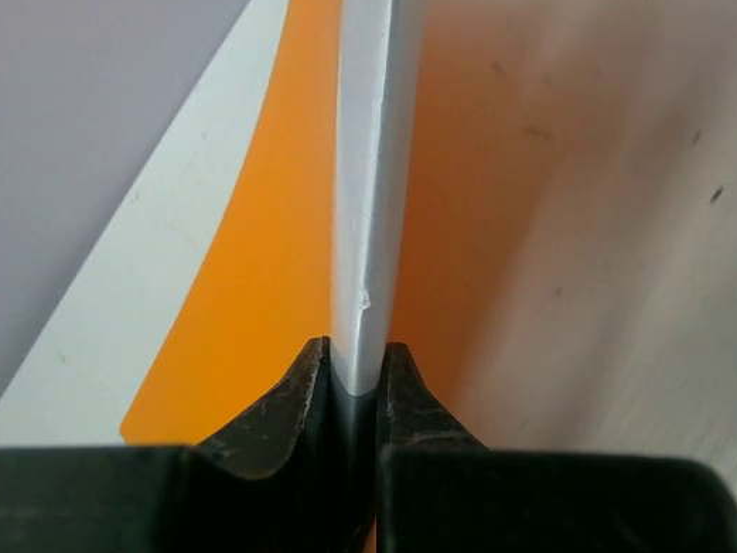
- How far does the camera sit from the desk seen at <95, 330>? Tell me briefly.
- Roughly 38.5 cm from the viewpoint.
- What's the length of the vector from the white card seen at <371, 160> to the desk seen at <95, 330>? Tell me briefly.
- That's roughly 35.2 cm.
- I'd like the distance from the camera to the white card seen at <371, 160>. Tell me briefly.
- 9.3 cm from the camera.
